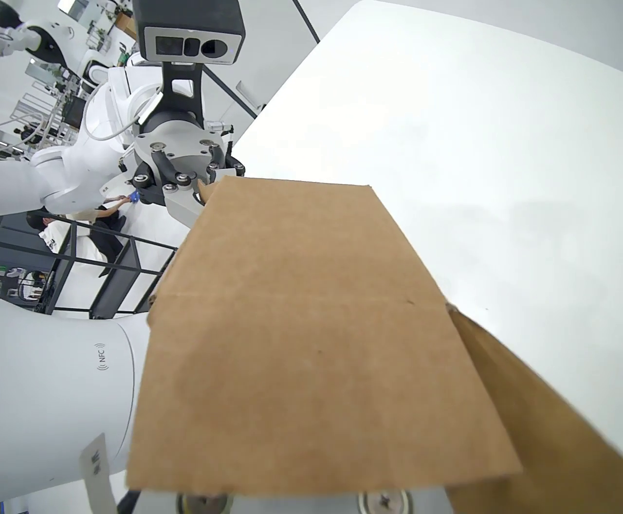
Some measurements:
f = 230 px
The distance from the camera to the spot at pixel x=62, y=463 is 22.5 centimeters.
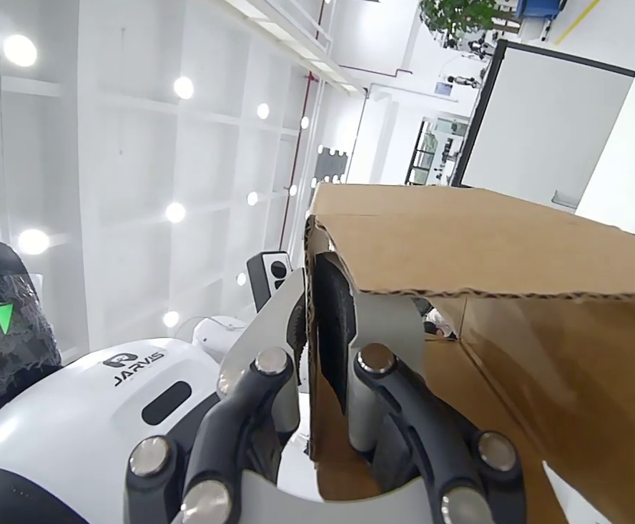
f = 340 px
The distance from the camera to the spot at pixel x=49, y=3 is 350.4 centimeters.
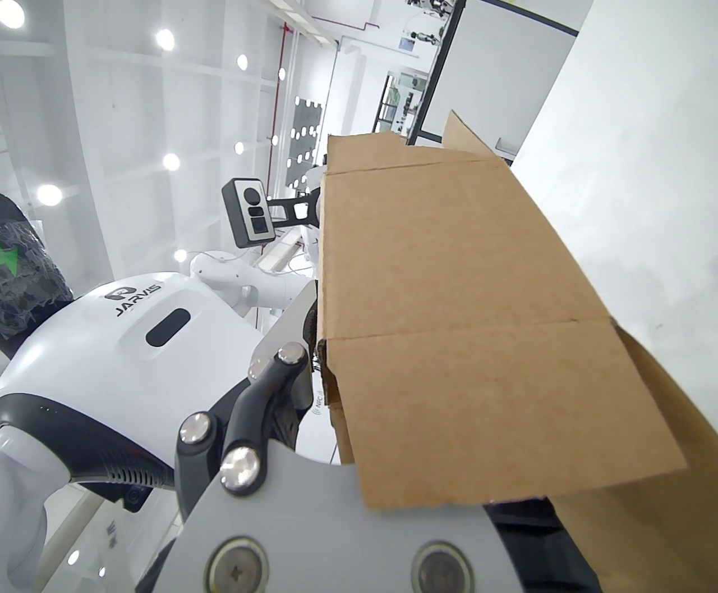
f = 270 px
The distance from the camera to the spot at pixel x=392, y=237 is 9.3 centimeters.
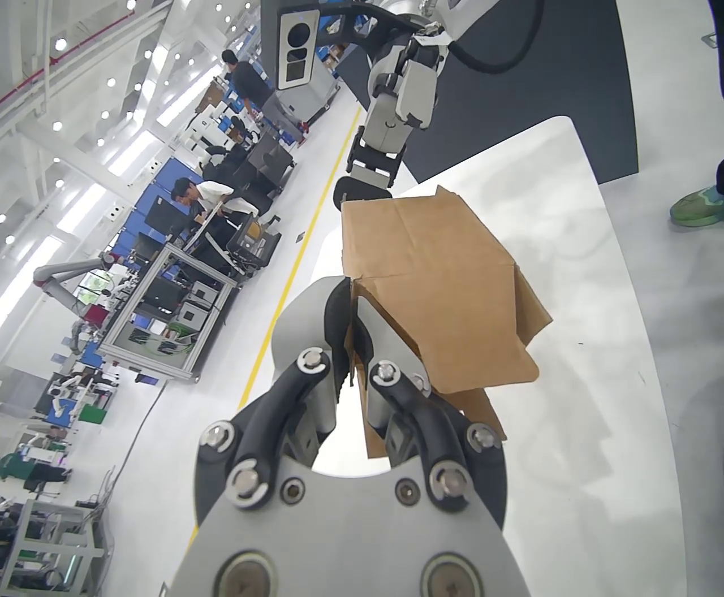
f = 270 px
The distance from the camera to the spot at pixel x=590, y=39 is 62.0 centimeters.
